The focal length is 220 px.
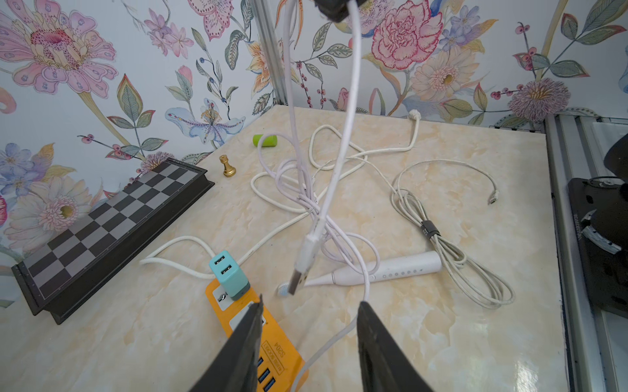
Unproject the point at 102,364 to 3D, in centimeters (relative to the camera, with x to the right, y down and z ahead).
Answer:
(-26.7, 20.8, 28.1)

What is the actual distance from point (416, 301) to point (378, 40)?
0.57 m

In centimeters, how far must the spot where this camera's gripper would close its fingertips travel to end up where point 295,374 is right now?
16.9

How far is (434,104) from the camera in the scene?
58.0 cm

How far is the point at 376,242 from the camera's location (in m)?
0.33

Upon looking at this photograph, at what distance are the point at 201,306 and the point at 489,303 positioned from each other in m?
0.37

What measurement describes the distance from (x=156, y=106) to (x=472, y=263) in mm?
671

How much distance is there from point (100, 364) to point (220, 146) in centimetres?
52.2

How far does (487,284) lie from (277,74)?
0.78 meters

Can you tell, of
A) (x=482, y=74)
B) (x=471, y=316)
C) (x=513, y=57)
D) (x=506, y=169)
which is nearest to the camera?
(x=471, y=316)

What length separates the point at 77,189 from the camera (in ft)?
1.42

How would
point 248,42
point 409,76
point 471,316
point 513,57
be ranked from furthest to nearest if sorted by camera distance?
point 248,42
point 409,76
point 513,57
point 471,316

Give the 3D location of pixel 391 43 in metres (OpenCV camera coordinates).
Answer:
(0.202, -0.345, 0.550)

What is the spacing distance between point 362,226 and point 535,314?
0.696ft

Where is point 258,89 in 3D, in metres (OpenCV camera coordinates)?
(-0.178, -0.326, 0.752)

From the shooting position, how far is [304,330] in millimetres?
268

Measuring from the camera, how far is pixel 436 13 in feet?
1.55

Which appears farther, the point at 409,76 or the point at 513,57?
the point at 409,76

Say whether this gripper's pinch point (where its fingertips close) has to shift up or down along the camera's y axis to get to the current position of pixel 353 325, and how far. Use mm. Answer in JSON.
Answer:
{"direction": "down", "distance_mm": 94}

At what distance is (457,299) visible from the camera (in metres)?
0.26

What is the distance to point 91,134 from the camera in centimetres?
43.2

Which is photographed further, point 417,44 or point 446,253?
point 417,44

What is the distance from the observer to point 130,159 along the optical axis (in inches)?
19.48

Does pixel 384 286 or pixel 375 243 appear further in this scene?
pixel 375 243

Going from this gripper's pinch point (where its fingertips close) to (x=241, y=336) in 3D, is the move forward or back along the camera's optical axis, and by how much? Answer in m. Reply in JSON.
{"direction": "back", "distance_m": 0.021}

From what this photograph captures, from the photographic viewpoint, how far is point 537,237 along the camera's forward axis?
29.6cm

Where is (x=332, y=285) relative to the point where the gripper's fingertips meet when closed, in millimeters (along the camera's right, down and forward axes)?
(29, 70, 205)
